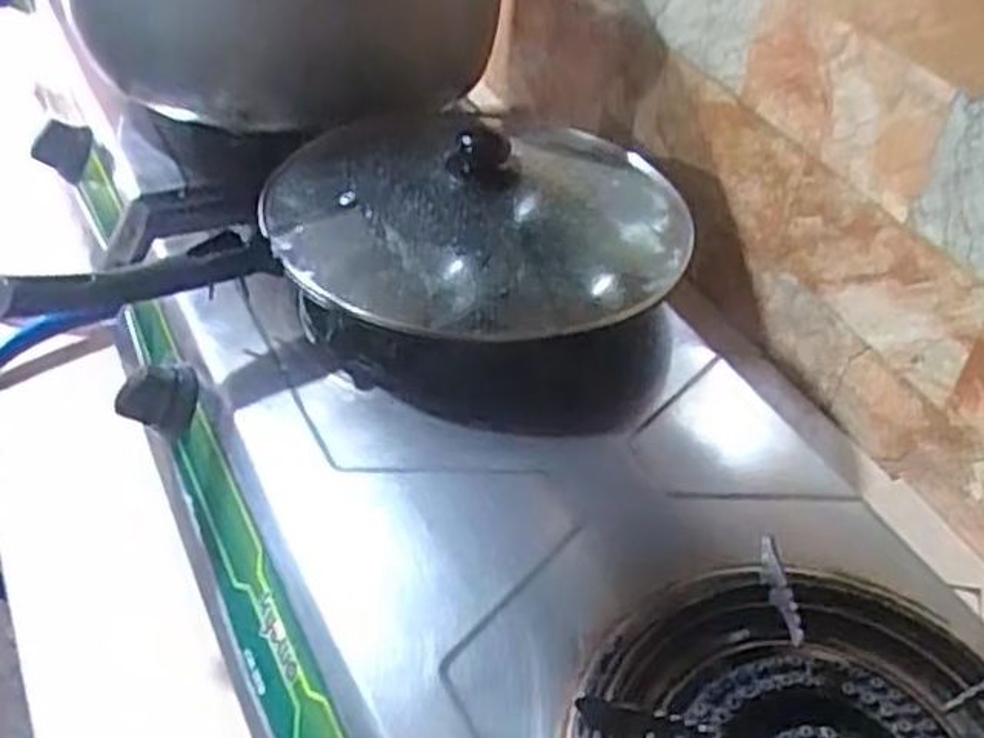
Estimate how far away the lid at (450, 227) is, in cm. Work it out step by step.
Endpoints: (259, 227), (694, 227)
True span ≈ 31.4 cm
Apparent span = 694 - 259 = 435 px
Focal length ≈ 980 px
Distance = focal length * true span / apparent span = 980 * 31.4 / 435 = 70.7 cm
